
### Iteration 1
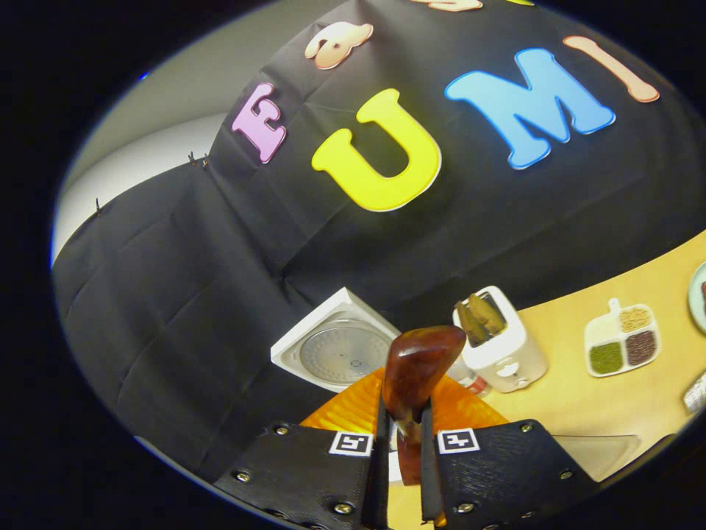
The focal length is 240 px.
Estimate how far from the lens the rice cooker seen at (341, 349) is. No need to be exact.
About 409 mm
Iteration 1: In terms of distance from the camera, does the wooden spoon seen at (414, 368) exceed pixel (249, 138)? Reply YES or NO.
NO

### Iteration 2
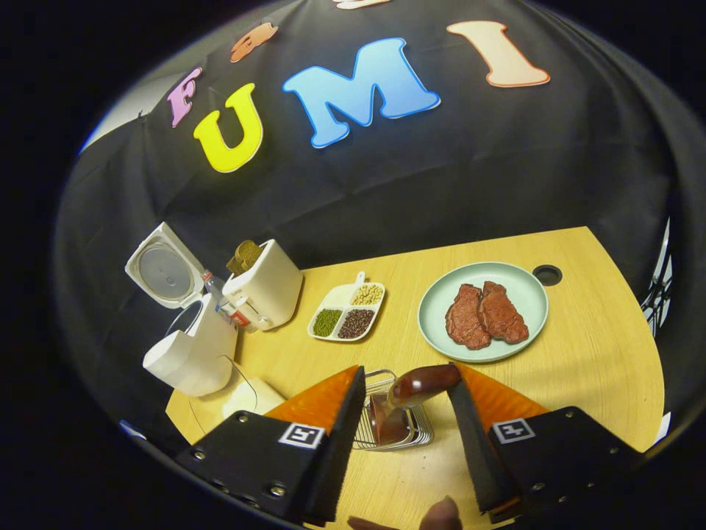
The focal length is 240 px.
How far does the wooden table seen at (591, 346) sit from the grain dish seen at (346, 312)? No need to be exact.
About 434 mm
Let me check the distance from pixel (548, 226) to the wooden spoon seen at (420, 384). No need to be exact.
About 598 mm
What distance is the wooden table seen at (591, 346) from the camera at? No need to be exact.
About 166 mm
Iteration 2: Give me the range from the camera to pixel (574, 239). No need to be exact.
About 317 mm
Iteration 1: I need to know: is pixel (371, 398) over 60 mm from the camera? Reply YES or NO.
YES
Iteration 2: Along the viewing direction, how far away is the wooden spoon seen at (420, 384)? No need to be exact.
About 105 mm
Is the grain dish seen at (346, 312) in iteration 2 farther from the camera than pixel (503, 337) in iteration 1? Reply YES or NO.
YES
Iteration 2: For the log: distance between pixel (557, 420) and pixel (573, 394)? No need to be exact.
About 217 mm
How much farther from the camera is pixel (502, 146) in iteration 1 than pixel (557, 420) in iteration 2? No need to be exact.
331 mm
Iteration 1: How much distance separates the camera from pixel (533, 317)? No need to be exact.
About 451 mm
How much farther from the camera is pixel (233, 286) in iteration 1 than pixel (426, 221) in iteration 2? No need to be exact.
409 mm
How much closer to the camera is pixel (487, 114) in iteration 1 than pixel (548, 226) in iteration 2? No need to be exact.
97 mm
